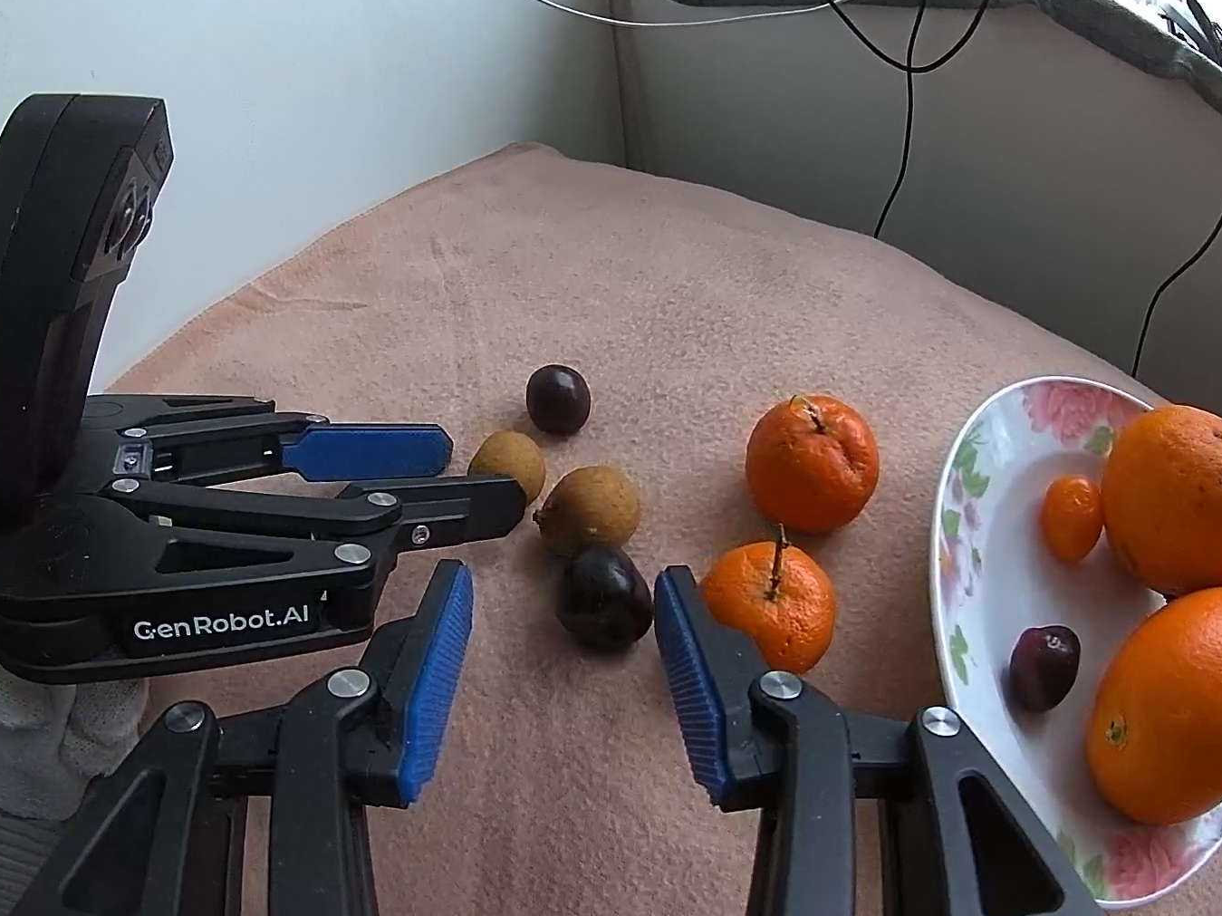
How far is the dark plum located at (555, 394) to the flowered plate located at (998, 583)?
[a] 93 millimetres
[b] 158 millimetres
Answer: [b] 158 millimetres
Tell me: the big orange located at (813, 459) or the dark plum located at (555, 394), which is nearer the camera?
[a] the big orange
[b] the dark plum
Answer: [a] the big orange
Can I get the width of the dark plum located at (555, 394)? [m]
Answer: 0.023 metres
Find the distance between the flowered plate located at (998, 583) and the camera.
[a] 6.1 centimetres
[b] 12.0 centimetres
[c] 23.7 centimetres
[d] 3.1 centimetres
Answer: [b] 12.0 centimetres
